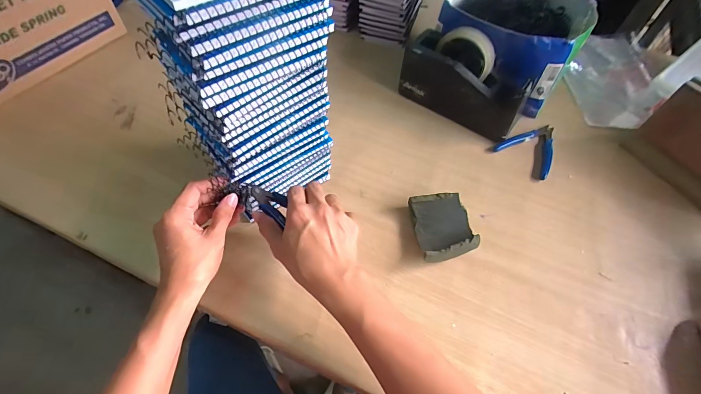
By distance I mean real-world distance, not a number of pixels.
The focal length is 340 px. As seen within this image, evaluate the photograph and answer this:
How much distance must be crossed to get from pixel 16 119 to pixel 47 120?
0.147ft

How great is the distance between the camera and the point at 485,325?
0.409 metres

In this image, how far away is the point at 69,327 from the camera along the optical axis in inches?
52.87

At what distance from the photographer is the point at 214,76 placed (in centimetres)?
28.5

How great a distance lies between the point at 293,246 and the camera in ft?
1.126

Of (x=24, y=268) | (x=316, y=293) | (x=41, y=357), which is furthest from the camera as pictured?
(x=24, y=268)

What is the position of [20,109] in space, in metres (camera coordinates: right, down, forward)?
(-0.579, -0.153, 0.602)

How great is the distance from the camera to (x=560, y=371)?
391mm

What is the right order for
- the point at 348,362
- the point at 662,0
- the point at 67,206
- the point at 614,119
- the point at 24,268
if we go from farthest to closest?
the point at 662,0, the point at 24,268, the point at 614,119, the point at 67,206, the point at 348,362

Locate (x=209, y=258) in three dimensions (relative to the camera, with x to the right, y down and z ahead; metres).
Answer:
(-0.146, 0.064, 0.356)

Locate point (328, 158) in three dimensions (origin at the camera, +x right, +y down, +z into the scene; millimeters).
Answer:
(-33, -56, 503)

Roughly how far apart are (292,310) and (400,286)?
0.447 ft

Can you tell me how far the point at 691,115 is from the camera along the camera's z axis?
1.704ft

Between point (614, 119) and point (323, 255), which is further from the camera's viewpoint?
point (614, 119)

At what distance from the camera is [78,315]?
1.359 meters

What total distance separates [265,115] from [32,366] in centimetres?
158.7

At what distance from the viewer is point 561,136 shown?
59.5cm

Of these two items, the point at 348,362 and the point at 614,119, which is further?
the point at 614,119

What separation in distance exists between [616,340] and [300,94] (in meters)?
0.475

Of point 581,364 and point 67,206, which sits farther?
point 67,206

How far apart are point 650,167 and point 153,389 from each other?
2.529 feet

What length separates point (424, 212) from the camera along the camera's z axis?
1.540ft

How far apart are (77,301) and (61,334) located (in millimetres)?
125
